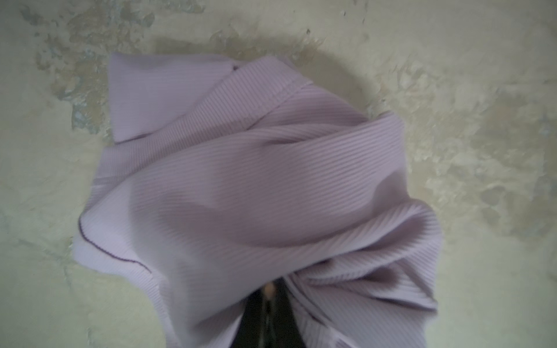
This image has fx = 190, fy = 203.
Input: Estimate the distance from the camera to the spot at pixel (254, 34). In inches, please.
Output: 5.3 inches
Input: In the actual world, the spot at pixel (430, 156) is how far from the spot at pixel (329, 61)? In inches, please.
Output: 3.6 inches
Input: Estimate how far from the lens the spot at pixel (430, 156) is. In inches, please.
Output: 5.2 inches
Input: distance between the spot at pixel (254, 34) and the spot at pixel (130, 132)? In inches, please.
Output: 4.1 inches
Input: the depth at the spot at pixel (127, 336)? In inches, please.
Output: 6.0 inches
